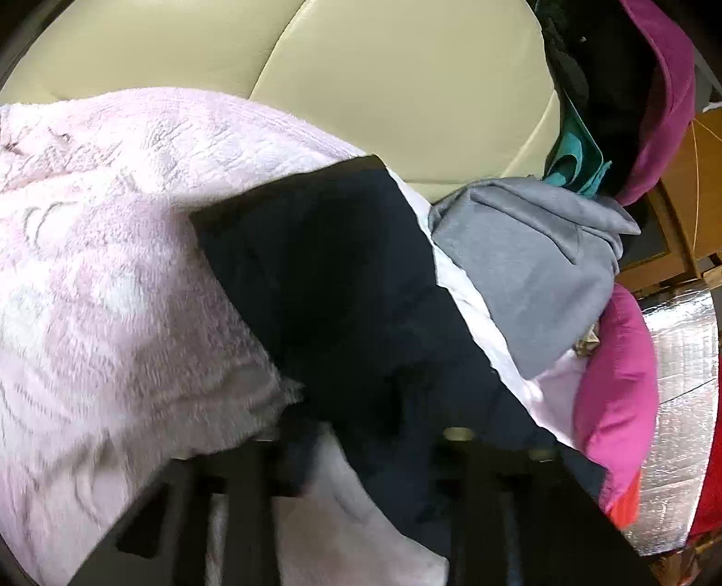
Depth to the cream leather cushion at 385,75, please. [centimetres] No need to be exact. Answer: about 13 cm
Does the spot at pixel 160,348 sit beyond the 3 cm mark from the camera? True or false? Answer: true
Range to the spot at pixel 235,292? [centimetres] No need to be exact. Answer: about 9 cm
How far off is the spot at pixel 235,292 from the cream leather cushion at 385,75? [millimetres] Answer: about 148 mm
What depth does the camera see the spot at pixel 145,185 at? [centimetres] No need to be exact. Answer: about 7 cm
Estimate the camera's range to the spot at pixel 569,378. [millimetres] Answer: about 340 mm
